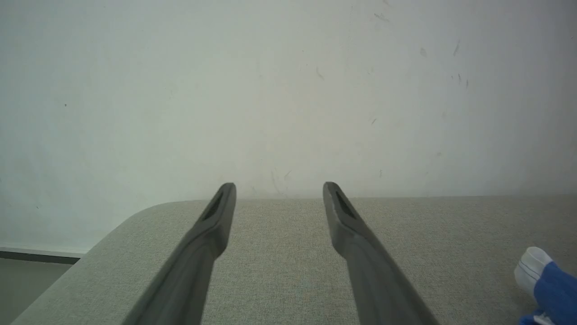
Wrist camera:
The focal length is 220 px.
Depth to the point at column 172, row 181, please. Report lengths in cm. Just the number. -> 61.5
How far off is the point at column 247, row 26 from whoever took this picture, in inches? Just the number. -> 16.8
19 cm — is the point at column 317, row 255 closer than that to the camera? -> No
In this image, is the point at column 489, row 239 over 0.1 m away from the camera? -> Yes
